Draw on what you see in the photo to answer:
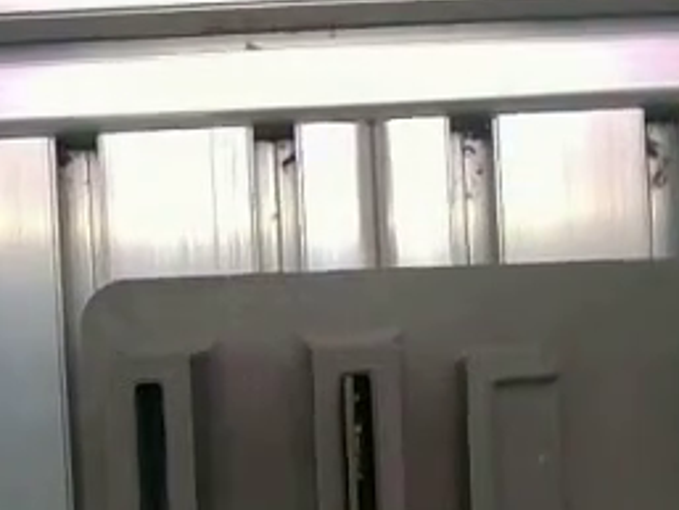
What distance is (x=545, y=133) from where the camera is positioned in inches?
8.50

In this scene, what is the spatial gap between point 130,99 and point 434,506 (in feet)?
0.332

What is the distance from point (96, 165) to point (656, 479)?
0.129 metres

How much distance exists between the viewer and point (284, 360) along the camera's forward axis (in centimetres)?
20.2

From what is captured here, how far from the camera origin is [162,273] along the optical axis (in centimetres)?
21.1

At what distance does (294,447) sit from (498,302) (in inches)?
1.91

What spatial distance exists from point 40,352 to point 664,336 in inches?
4.86

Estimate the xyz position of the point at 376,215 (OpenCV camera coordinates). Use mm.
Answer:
(7, -8, 215)

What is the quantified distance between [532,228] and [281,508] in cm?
7.5

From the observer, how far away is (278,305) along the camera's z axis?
203mm

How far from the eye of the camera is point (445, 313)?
0.669 feet

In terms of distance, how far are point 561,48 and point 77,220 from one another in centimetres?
10.5

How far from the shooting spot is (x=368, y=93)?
0.216 m

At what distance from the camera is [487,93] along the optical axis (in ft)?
0.710

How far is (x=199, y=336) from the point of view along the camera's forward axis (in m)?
0.202

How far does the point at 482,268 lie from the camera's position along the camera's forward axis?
20.6 cm

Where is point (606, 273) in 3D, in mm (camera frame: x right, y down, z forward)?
(52, 4, 206)

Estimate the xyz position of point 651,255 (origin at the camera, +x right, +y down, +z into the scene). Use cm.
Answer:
(6.4, 0.0, 21.5)
